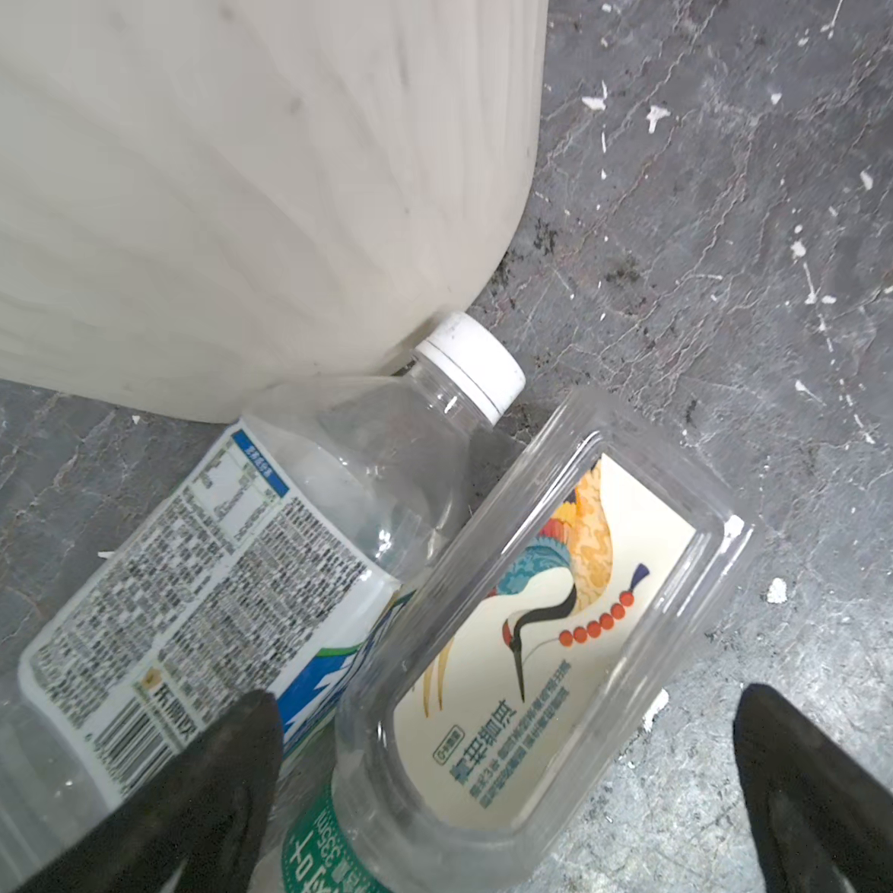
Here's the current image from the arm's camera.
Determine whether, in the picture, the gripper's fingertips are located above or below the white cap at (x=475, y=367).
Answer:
Below
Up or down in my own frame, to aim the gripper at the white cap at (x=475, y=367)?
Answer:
Up
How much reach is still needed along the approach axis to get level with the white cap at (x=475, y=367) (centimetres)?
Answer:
6.8 cm
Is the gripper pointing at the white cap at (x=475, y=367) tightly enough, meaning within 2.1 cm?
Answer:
No
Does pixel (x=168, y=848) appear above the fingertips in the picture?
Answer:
No
